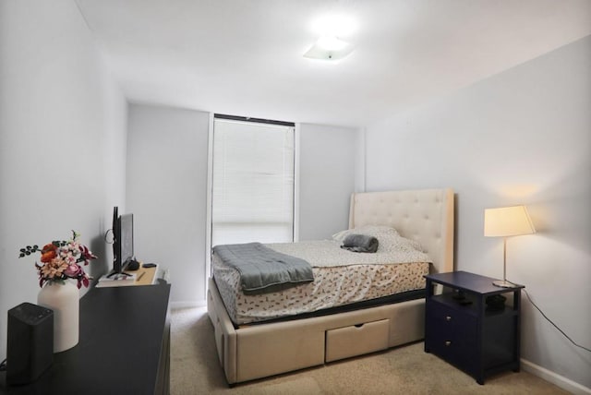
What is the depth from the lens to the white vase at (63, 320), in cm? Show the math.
Edge pixels: (55, 282), (68, 350)
True span parallel to the image plane ≈ 23.9 cm
Span in the image = √((68 − 55)² + (350 − 282)²) = 69 px
Focal length ≈ 300 px
Distance from the camera = focal length × true span ÷ span in the image = 300 × 23.9 ÷ 69 = 103.9 cm
